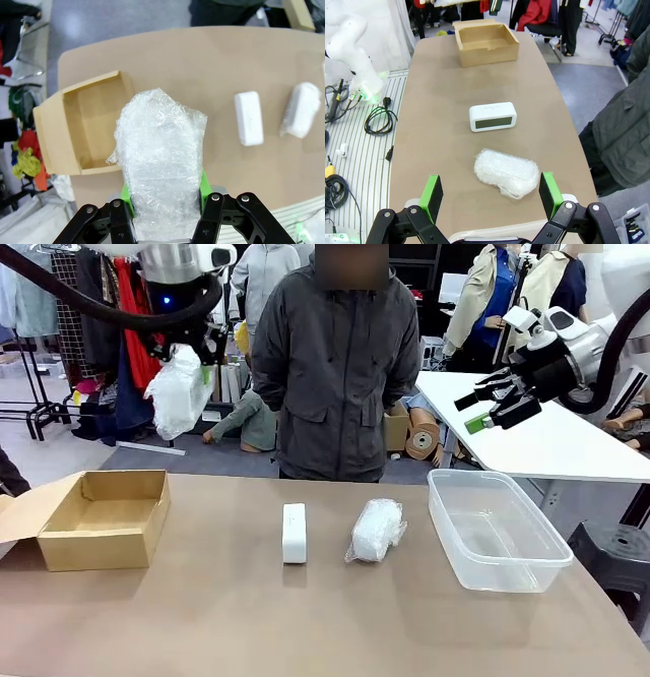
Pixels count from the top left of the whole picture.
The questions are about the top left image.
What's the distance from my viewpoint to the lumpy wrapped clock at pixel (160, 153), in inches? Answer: 4.3 in.
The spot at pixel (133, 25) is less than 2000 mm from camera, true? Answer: Yep.
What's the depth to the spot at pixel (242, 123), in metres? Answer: 0.443 m.
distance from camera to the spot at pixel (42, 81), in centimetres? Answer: 151.3 cm.
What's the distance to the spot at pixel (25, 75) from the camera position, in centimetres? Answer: 153.2 cm.
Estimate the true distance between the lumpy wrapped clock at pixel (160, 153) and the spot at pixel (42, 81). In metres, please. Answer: 1.901 m.
